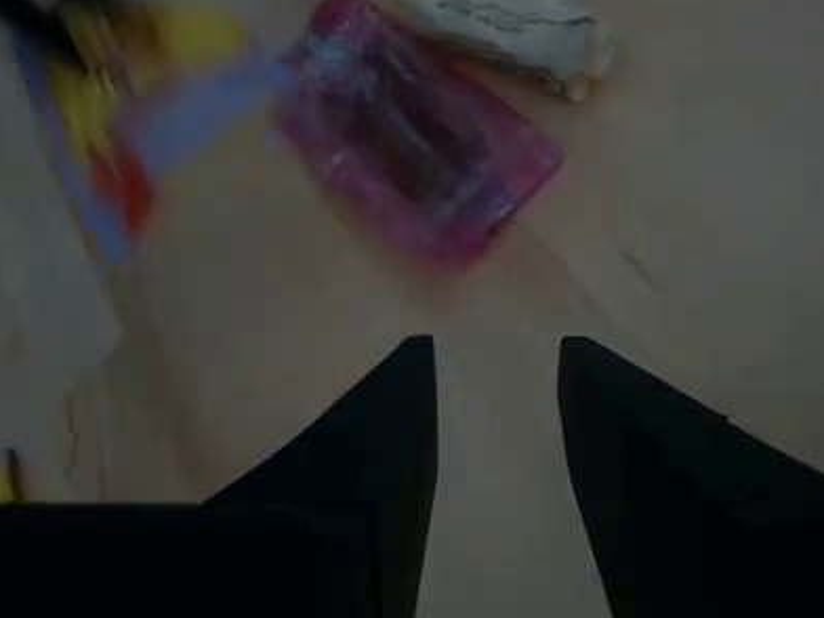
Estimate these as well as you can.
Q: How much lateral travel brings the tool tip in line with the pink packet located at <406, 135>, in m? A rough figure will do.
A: 0.02 m to the left to line up with the pink packet located at <406, 135>.
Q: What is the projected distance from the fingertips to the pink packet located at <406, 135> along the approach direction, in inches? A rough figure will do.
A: Still 5 in.
